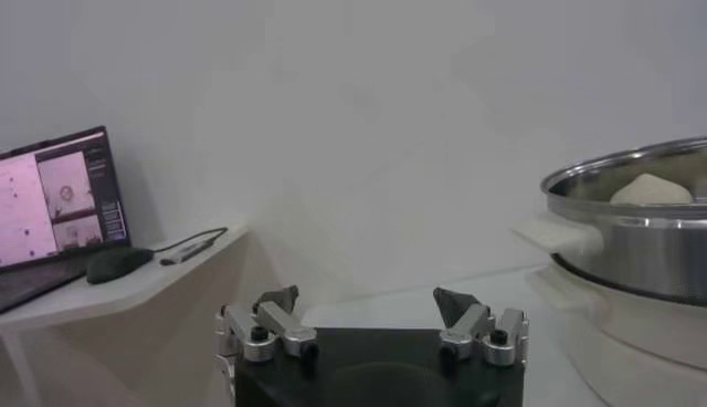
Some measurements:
Of the two, the spot at column 389, row 35 and the spot at column 164, row 176, which one is farther back? Answer in JSON. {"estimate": "spot at column 164, row 176"}
Guess how far the spot at column 222, row 127 is from the lens. (in cm) Answer in JSON. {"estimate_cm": 72.9}
What's the camera's distance to the spot at column 382, row 237? (in cm) Answer in JSON. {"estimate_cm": 72.7}
Compute the depth of the spot at column 510, row 265 in camera coordinates. (in cm) Answer in JSON. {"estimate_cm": 70.1}
The spot at column 310, row 241 — depth? (in cm) Answer in JSON. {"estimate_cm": 75.0}
What's the depth of the spot at column 238, row 166 in this frame? (in cm) Answer in JSON. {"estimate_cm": 73.9}
What is the true 3D distance from the spot at column 510, row 265 to the spot at column 389, row 35? (in cm) Answer in JSON. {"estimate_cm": 48.8}
